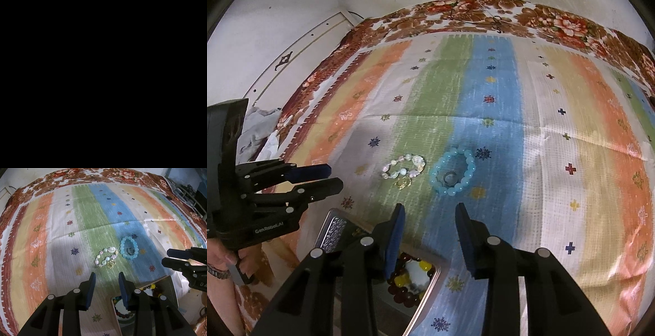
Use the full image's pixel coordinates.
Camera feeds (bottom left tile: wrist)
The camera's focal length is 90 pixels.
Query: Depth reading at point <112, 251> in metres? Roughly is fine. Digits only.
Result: 0.24
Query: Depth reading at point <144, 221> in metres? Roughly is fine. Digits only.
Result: 0.32
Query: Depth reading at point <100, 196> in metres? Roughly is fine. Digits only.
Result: 0.37
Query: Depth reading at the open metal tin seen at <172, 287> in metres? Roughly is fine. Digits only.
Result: 0.14
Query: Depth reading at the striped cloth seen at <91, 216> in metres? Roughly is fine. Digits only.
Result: 0.29
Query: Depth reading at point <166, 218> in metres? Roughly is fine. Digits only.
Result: 0.36
